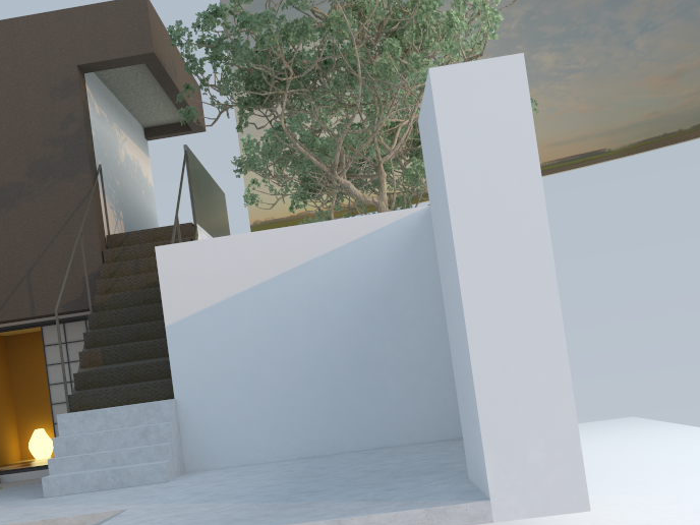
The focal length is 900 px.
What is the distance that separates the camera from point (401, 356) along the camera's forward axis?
863 centimetres

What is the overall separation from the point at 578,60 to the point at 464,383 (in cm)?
1782

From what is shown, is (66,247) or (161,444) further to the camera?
(66,247)

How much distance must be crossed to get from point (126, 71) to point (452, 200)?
858cm

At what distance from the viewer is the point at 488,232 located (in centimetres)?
470

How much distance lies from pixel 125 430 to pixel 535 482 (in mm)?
4808

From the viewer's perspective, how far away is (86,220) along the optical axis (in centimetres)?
1103

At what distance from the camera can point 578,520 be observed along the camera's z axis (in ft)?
25.0

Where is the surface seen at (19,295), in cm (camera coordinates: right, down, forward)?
(-410, 40, 1093)

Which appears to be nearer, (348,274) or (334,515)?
(334,515)

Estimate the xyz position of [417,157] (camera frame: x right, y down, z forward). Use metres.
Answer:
(1.25, -1.95, 17.27)

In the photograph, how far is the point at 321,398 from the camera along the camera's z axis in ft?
28.2

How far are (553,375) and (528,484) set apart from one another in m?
0.57

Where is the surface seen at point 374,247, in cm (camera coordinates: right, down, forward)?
(24, -14, 877)

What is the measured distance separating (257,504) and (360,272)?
3594 mm

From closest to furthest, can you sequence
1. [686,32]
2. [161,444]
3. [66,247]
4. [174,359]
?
[161,444] → [174,359] → [66,247] → [686,32]

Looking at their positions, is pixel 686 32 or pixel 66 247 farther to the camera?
pixel 686 32

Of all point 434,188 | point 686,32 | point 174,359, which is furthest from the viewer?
point 686,32

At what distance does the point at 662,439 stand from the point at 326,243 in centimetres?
679

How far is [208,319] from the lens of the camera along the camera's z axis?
871 cm

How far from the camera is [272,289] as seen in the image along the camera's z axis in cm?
874

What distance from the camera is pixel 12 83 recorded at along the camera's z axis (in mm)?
11261

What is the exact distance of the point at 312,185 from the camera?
17191mm
